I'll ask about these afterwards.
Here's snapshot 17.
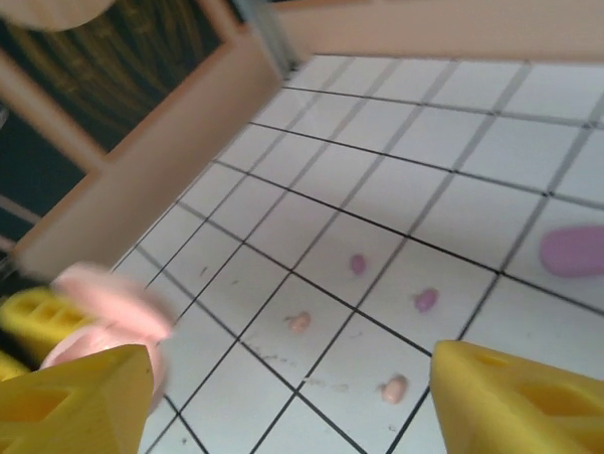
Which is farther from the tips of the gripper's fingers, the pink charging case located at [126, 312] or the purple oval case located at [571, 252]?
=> purple oval case
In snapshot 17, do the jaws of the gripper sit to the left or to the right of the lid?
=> right
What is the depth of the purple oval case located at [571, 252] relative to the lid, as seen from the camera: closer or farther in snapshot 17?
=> farther
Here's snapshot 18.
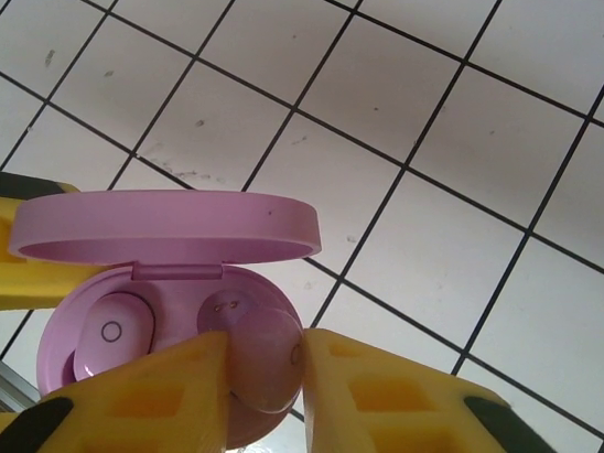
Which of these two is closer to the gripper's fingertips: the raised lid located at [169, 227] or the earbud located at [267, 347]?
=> earbud
